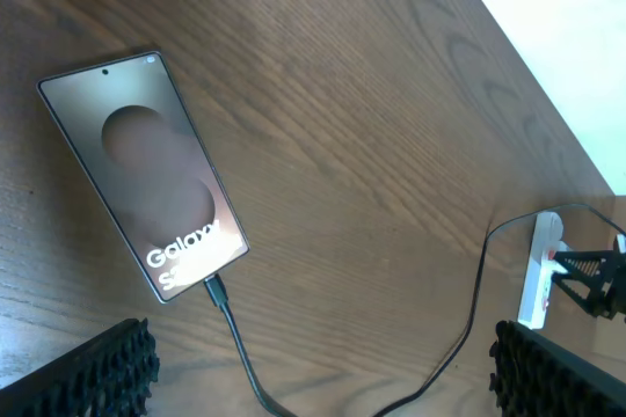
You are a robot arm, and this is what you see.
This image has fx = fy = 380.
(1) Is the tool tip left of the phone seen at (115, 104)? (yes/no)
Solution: No
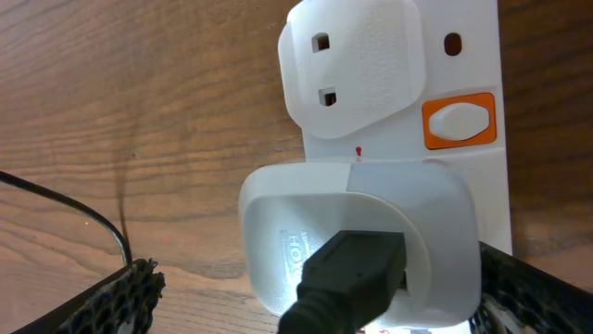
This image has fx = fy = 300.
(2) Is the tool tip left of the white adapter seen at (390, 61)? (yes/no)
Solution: Yes
